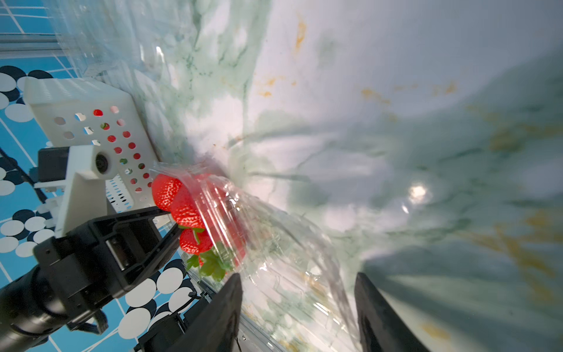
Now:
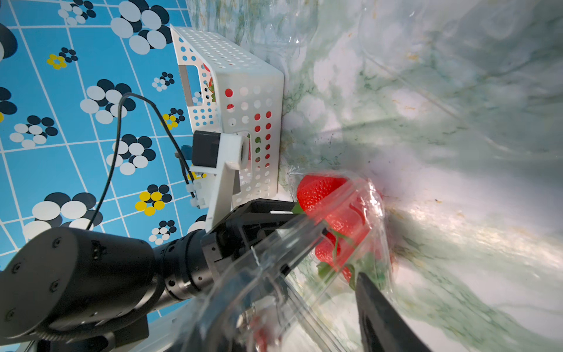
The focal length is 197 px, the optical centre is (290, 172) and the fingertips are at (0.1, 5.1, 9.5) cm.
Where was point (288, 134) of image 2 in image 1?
[156, 146]
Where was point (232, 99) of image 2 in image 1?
[66, 126]
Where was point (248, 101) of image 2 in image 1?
[91, 125]
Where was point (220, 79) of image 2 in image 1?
[38, 110]
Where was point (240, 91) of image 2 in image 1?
[75, 117]
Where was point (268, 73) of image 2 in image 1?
[107, 96]
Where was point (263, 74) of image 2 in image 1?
[100, 98]
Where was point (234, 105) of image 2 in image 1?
[73, 131]
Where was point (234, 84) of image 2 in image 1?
[62, 111]
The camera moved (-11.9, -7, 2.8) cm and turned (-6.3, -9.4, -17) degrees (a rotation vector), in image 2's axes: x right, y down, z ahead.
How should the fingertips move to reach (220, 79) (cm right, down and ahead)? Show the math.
In image 1: (38, 110)
Lens distortion: small
Corrected for the turn = (38, 110) rotated by (6.3, 9.4, 17) degrees = (125, 38)
Disparity in x = 125 − 220 = -95 px
Pixels from centre = 125 − 290 = -165 px
Depth = (focal length × move right − pixels from centre × move ahead) ÷ disparity = (197 × (-11.9) − (-165) × 2.8) ÷ (-95) = (-2344.3 − (-462)) ÷ (-95) = -1882.3 ÷ (-95) = 19.8 cm
Right of the camera ≈ -7.1 cm
Down from the camera ≈ -8.8 cm
From the fingertips = (right, down, depth) − fingertips = (-7.1, -8.8, 19.8) − (0.1, 5.1, 9.5) = (-7.2, -13.9, 10.3) cm
Between the fingers? no
